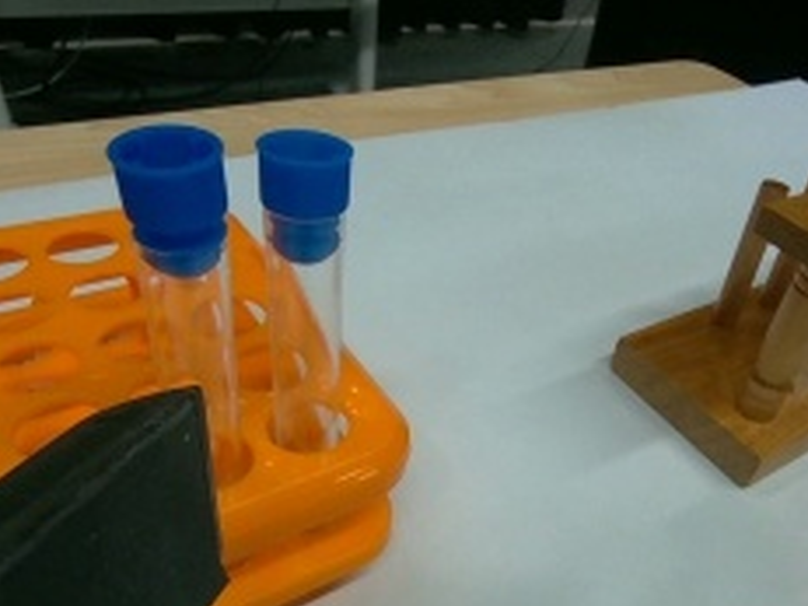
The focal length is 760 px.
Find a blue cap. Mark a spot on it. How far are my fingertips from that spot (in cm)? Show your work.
Where the fingertips would meet: pixel (578, 440), depth ≈ 11.4 cm
Blue cap: pixel (166, 155), depth ≈ 11.7 cm
Ahead = object depth - fingertip depth = 11.7 - 11.4 = 0.3 cm
Right of the fingertips ≈ -6.3 cm
Down from the fingertips ≈ -4.4 cm
Distance = √(ahead² + right² + down²) = √(0.3² + (-6.3)² + (-4.4)²) = 7.7 cm
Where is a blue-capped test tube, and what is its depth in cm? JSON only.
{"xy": [306, 155], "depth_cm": 12.9}
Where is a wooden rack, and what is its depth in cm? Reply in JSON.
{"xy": [729, 394], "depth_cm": 25.9}
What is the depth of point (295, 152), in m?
0.129
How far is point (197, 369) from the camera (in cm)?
13.7
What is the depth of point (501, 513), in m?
0.224
